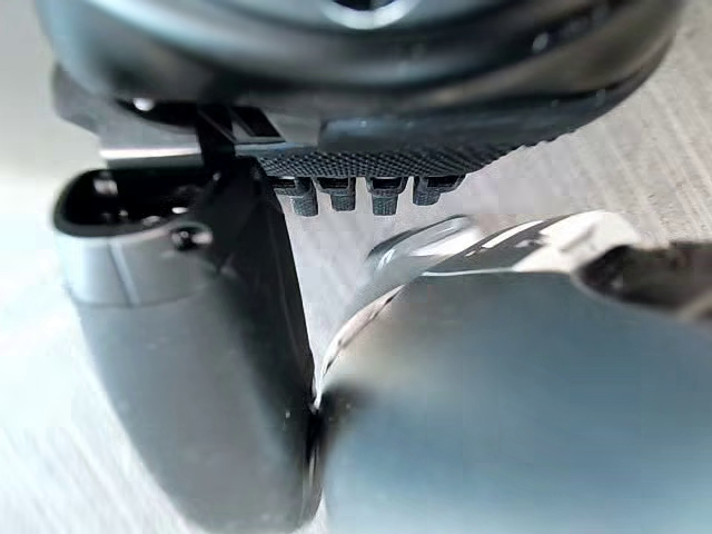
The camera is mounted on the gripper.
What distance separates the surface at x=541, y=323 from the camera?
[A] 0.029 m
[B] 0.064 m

B

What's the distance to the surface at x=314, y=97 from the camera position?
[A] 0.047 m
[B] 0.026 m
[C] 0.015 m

A

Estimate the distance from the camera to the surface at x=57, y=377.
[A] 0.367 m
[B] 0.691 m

B

